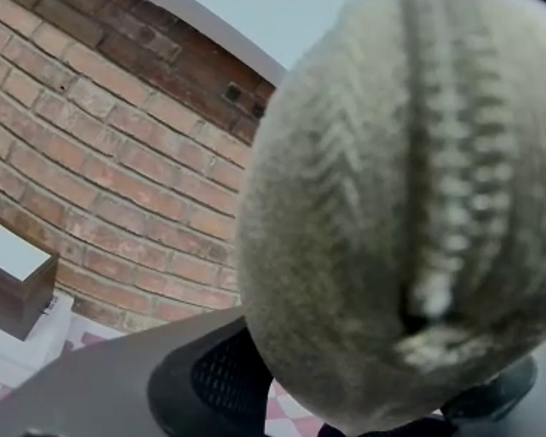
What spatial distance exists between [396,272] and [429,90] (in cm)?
4.3

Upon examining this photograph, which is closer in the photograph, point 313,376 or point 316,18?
point 313,376

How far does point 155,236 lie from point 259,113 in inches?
14.63

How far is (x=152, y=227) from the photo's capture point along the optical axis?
0.489 m

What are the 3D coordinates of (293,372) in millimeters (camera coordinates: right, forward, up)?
(4, 75, -57)

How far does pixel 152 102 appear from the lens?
0.438 m

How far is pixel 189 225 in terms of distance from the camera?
51.6cm

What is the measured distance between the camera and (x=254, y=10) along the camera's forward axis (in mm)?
328

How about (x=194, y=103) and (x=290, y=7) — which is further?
(x=194, y=103)

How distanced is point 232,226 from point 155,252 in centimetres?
18.4

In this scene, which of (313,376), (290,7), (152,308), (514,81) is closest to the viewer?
(514,81)

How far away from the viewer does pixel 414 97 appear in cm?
3.7

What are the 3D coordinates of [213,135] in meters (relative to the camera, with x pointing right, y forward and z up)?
(-0.142, 0.496, 0.186)

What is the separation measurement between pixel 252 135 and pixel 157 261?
0.364 metres

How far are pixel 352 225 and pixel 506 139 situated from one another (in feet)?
0.134

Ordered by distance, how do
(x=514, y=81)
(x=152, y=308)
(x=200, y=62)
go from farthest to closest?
(x=152, y=308) → (x=200, y=62) → (x=514, y=81)

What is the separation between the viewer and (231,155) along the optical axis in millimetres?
519

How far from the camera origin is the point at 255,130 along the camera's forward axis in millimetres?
525

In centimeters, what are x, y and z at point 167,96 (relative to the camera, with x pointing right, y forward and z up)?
(-24.6, 44.5, 25.6)

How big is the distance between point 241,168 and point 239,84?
0.204 m

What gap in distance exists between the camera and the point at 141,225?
48.0cm

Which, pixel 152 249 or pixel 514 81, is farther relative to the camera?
pixel 152 249

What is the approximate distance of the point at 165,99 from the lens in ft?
1.462
